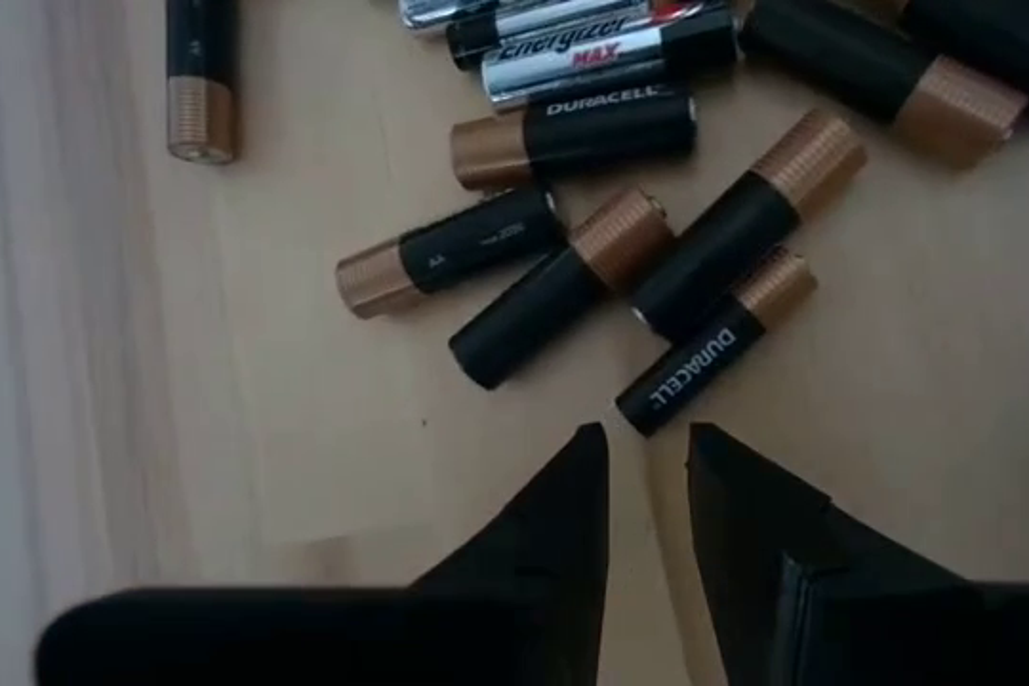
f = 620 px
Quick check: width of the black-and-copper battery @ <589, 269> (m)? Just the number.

0.013

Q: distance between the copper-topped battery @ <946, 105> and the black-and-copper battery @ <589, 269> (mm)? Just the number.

67

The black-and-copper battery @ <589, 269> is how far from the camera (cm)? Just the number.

11.8

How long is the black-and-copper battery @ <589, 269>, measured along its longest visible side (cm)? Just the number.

4.9

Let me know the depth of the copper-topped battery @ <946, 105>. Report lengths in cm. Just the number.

10.3

